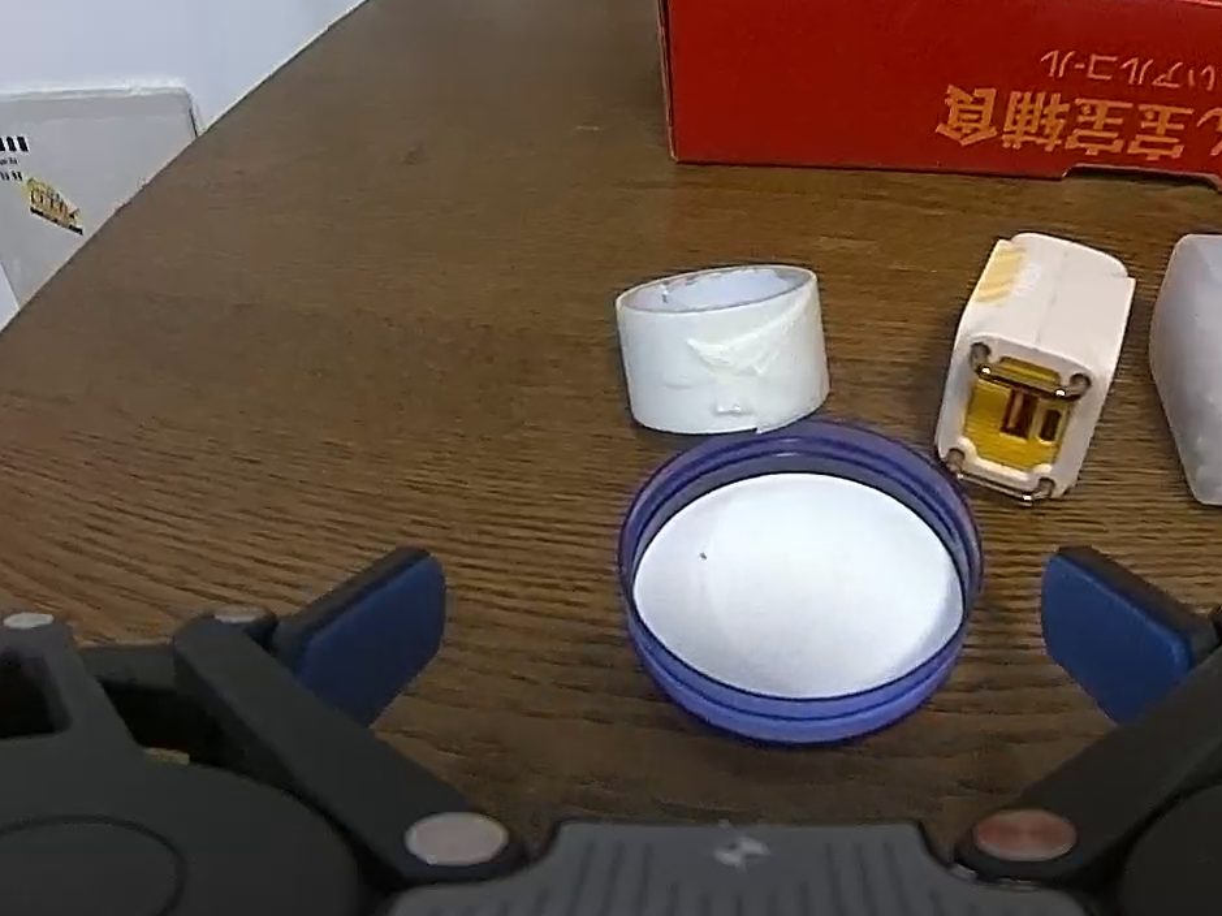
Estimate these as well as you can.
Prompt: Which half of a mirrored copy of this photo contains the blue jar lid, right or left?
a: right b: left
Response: b: left

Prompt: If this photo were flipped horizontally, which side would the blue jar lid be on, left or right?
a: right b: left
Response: b: left

